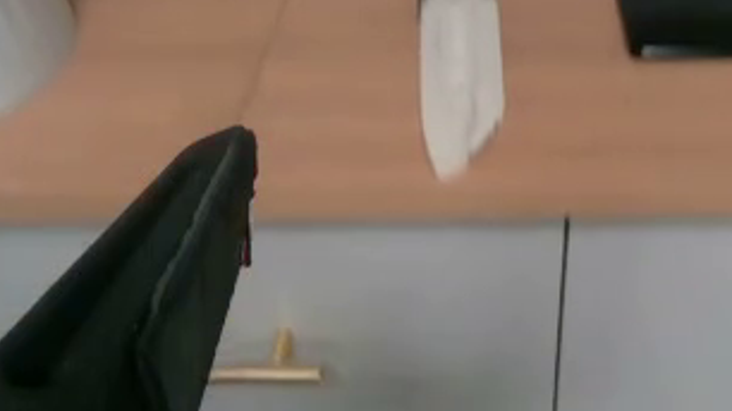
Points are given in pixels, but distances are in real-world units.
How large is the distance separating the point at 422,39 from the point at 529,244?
0.122 metres

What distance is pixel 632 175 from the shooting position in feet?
1.110

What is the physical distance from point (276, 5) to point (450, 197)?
7.52 inches

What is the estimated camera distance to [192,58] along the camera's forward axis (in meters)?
0.436

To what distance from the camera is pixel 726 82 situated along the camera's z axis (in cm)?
37.5

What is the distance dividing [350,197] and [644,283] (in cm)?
17.2

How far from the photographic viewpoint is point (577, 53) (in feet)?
1.321

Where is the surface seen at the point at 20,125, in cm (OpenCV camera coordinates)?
(-16.6, -4.0, 41.0)

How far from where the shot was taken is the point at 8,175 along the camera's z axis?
384mm

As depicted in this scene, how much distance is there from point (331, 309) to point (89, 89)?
0.559 ft

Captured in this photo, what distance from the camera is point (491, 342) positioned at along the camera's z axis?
46.4cm

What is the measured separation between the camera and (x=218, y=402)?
53.2 centimetres

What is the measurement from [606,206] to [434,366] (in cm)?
19.2

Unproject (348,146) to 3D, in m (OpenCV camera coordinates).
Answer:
(-0.007, -0.028, 0.369)

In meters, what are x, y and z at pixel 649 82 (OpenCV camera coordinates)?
(0.145, -0.063, 0.381)

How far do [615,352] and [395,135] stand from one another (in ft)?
0.683

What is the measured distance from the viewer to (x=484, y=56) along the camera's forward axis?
1.274 feet

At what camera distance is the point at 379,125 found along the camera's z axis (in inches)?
14.88
